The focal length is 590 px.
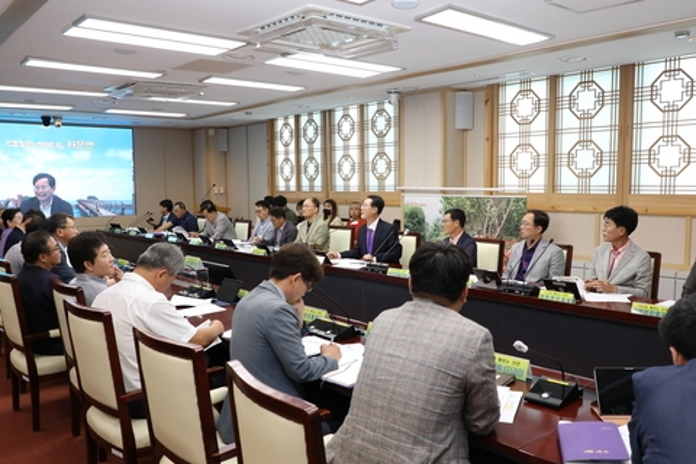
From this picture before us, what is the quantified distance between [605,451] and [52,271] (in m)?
3.37

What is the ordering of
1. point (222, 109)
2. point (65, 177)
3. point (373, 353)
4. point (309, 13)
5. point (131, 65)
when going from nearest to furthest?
point (373, 353) < point (309, 13) < point (131, 65) < point (222, 109) < point (65, 177)

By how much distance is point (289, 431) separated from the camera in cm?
127

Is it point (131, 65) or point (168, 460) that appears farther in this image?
point (131, 65)

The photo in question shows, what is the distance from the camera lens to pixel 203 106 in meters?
9.25

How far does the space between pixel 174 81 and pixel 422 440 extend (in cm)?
634

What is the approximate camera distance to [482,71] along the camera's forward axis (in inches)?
251

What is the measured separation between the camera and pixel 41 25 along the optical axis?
181 inches

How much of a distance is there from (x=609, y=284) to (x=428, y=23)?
2352mm

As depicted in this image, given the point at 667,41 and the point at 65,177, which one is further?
the point at 65,177

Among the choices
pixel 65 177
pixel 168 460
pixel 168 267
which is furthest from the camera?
pixel 65 177

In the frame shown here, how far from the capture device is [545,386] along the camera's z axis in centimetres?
196

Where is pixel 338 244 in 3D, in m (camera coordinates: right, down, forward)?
(-0.10, 0.13, 6.30)

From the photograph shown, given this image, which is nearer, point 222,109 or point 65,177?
point 222,109

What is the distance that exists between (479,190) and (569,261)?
2.92 meters

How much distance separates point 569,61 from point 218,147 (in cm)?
809

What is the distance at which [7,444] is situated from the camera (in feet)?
10.5

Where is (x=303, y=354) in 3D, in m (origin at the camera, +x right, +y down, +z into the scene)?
(-0.16, 0.44, 2.08)

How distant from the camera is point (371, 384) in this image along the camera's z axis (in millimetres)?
1624

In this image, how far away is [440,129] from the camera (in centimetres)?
755

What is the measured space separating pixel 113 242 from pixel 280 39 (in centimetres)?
481

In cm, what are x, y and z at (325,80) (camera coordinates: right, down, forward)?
(-26, -179, 703)

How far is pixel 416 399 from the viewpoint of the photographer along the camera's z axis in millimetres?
1530
